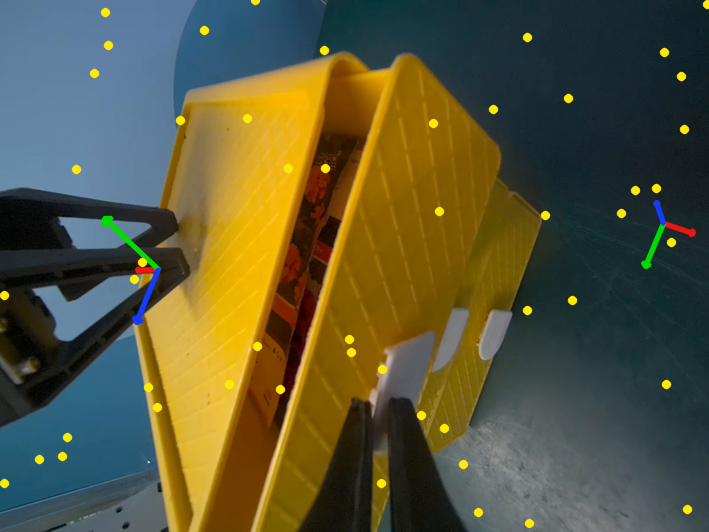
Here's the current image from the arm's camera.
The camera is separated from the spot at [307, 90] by 3.8 inches.
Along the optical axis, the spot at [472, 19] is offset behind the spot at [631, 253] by 4.6 inches.
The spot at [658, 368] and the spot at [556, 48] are 9.8 inches apart.
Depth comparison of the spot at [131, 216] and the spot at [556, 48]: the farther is the spot at [556, 48].
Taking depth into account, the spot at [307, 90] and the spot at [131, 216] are 6.5 inches apart.
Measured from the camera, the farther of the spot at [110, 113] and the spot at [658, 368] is the spot at [110, 113].
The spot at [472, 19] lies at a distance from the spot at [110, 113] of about 21.2 inches.
